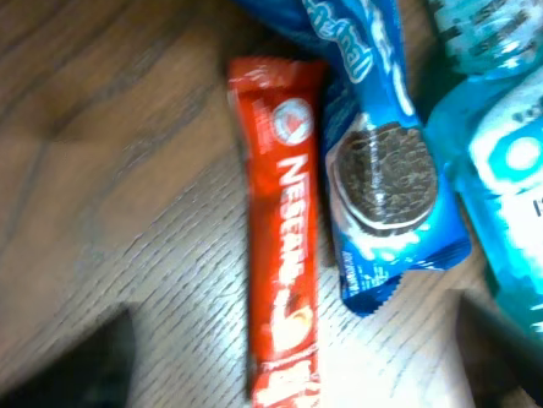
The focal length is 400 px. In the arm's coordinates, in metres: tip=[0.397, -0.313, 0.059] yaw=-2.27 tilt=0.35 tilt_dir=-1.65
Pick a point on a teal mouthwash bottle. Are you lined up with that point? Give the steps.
Teal mouthwash bottle: pixel (526, 140)
Spot straight below the gripper: (238, 238)
Error right in the image ≈ 0.092 m
Error up in the image ≈ 0.041 m
Image right, in the arm's axes = (cos(yaw), sin(yaw)) = (cos(-2.27), sin(-2.27)) = (-0.644, -0.765)
Image up, in the arm's axes = (-sin(yaw), cos(yaw)) = (0.765, -0.644)
Move = error right * image right + error up * image up = 0.092 * (-0.644, -0.765) + 0.041 * (0.765, -0.644) = (-0.028, -0.097) m
Goal = tip + move = (0.397, -0.313) + (-0.028, -0.097) = (0.369, -0.410) m
Length of the move = sqrt((-0.028)^2 + (-0.097)^2) = 0.101 m
Lined up (within 0.02 m)? 0.101 >= 0.02, so no
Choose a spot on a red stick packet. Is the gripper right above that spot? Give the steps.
Red stick packet: pixel (273, 83)
Spot straight below the gripper: (238, 238)
Error right in the image ≈ 0.010 m
Error up in the image ≈ 0.059 m
Image right, in the arm's axes = (cos(yaw), sin(yaw)) = (cos(-2.27), sin(-2.27)) = (-0.644, -0.765)
Image up, in the arm's axes = (-sin(yaw), cos(yaw)) = (0.765, -0.644)
Move = error right * image right + error up * image up = 0.010 * (-0.644, -0.765) + 0.059 * (0.765, -0.644) = (0.039, -0.046) m
Goal = tip + move = (0.397, -0.313) + (0.039, -0.046) = (0.436, -0.359) m
Length of the move = sqrt(0.039^2 + (-0.046)^2) = 0.060 m
Lined up (within 0.02 m)? 0.060 >= 0.02, so no
